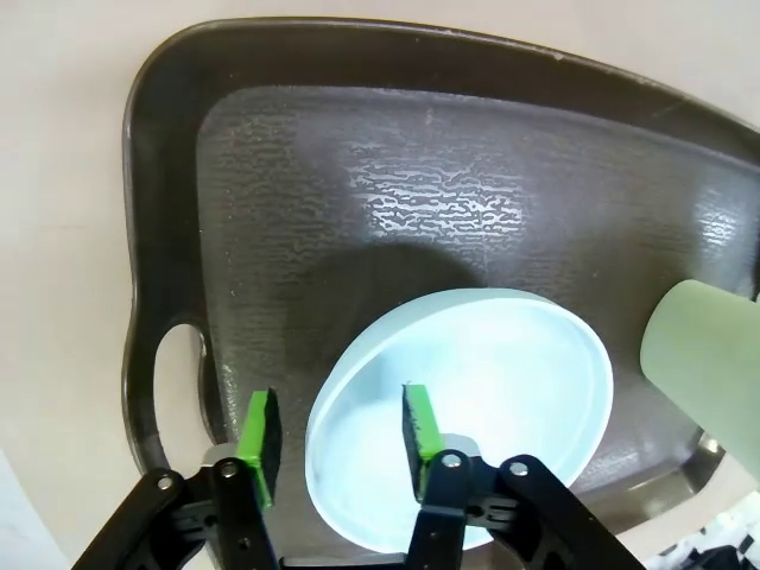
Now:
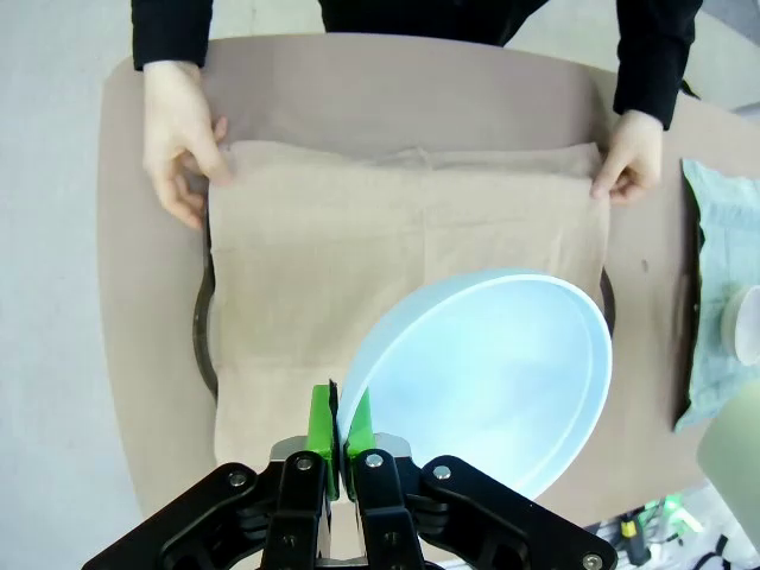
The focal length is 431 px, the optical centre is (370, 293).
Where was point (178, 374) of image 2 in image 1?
[116, 460]
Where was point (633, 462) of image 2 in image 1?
[720, 489]
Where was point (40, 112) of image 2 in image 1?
out of view
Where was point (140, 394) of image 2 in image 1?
[59, 483]
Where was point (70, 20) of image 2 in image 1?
out of view
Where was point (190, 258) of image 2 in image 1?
[105, 234]
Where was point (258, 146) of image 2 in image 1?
out of view
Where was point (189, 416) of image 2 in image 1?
hidden
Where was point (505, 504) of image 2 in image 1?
on the gripper
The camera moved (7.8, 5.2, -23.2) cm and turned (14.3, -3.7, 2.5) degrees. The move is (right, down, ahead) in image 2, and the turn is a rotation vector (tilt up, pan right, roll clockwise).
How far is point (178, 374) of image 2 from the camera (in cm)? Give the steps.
Match in image 1: (116, 460)
Lens distortion: too large to triangulate
Depth by eye ≈ 39.3 cm
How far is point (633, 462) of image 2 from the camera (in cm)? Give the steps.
Match in image 1: (720, 489)
Lens distortion: too large to triangulate
Depth by eye ≈ 48.3 cm
